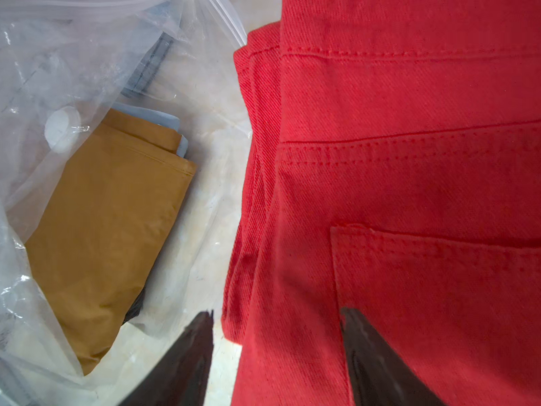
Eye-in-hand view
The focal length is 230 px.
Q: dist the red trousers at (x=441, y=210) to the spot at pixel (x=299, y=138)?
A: 7.1 centimeters
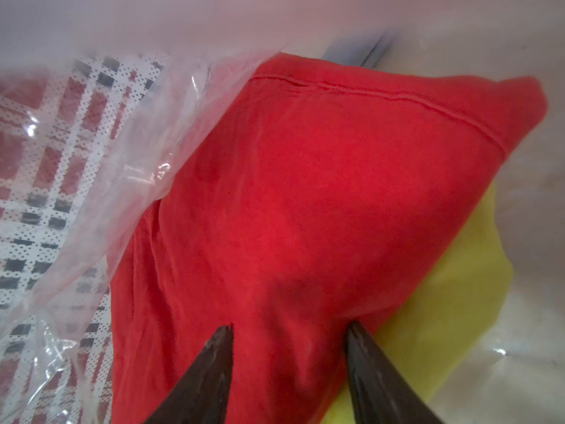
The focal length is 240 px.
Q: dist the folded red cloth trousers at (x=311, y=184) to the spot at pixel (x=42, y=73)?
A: 52.6 centimeters
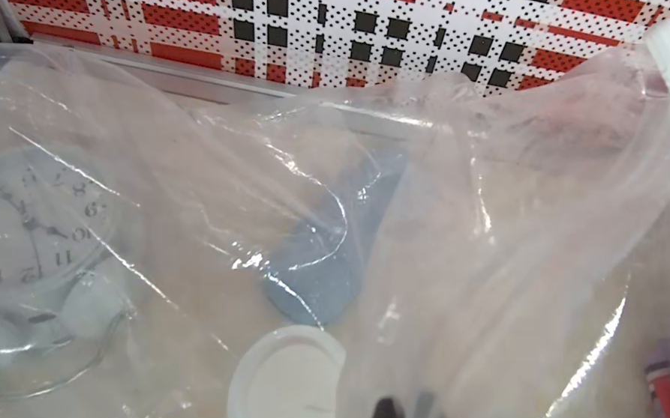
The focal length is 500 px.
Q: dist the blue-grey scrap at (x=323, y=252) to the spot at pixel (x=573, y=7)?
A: 28.6 centimeters
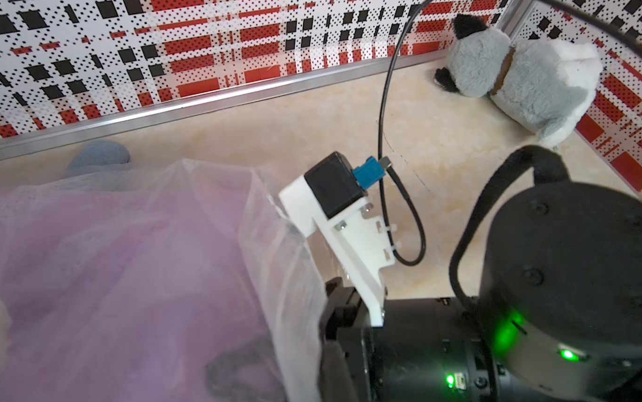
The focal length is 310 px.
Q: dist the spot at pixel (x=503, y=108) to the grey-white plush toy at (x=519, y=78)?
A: 5.8 centimeters
